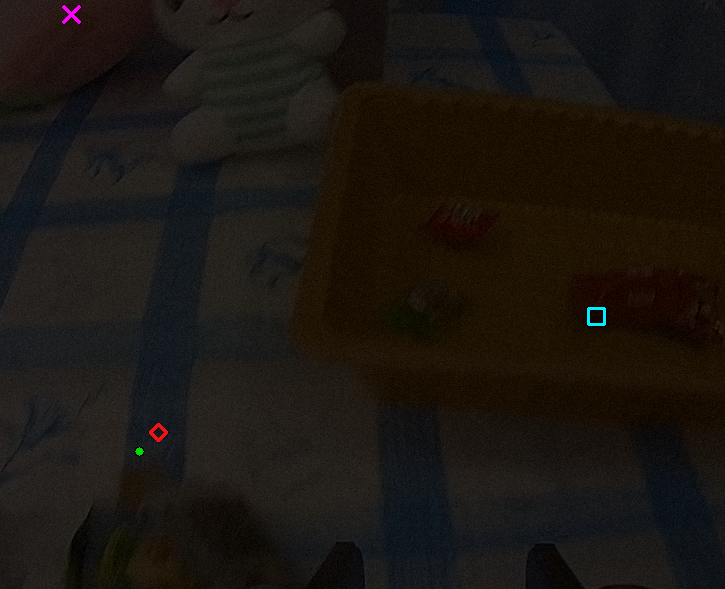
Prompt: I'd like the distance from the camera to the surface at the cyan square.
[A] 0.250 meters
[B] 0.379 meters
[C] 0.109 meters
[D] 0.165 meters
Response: B

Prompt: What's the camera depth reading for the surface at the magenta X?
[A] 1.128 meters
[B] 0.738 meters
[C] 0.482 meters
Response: C

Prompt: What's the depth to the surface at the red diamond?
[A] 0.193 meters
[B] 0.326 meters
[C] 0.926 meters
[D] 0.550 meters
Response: B

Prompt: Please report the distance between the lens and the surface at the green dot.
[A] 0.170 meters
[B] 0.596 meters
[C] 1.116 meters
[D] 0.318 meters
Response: D

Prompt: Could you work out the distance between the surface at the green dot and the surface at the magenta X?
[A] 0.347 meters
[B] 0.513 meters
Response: A

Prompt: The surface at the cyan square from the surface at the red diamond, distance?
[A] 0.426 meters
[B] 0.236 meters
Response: B

